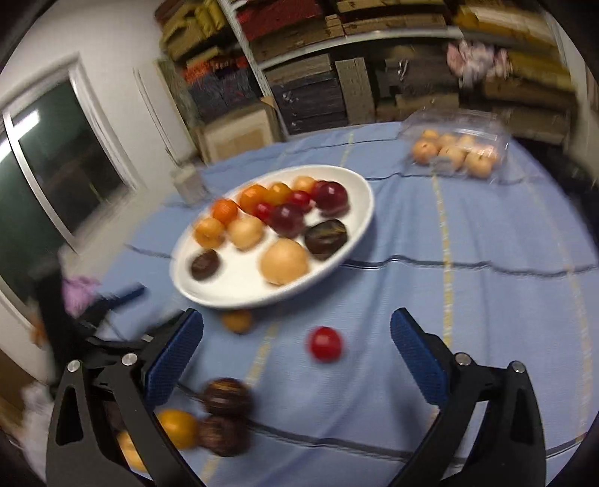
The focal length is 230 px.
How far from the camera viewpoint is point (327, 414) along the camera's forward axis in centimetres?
12.9

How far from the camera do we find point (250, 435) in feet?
0.422

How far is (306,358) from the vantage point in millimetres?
169

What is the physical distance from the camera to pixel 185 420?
0.418 ft

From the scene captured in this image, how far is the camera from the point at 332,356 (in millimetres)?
155

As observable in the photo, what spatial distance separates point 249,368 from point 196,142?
66.82 inches

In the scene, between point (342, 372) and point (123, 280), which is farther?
point (123, 280)

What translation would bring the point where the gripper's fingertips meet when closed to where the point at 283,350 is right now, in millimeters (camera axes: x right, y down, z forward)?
(-12, 51, 52)

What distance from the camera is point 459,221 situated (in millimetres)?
207

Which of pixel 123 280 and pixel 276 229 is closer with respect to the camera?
pixel 276 229

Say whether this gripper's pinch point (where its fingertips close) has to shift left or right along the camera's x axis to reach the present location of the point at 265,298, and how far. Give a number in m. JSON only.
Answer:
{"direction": "left", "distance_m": 0.025}

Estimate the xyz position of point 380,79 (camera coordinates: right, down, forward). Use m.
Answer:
(0.481, -0.942, 0.986)

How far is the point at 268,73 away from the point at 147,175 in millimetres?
984

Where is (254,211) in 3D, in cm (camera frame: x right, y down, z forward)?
(-5.6, -4.7, 30.2)

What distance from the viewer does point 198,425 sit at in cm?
13.2

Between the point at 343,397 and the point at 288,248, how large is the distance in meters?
0.130

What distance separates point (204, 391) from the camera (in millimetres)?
141

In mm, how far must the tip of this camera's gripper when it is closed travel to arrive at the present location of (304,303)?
82

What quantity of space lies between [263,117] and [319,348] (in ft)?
4.351

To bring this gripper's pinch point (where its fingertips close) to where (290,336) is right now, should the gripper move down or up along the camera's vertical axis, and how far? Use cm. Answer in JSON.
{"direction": "down", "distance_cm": 4.1}

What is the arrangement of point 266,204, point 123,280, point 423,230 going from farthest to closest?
point 123,280 > point 266,204 > point 423,230

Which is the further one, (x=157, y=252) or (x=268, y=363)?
(x=157, y=252)

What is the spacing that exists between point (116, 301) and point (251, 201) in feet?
0.744

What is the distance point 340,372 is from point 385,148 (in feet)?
1.265

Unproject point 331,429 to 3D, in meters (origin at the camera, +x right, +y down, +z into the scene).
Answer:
(0.024, 0.125, 0.120)

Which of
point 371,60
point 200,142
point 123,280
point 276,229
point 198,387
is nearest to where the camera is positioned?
point 198,387

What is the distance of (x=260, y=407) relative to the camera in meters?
0.149
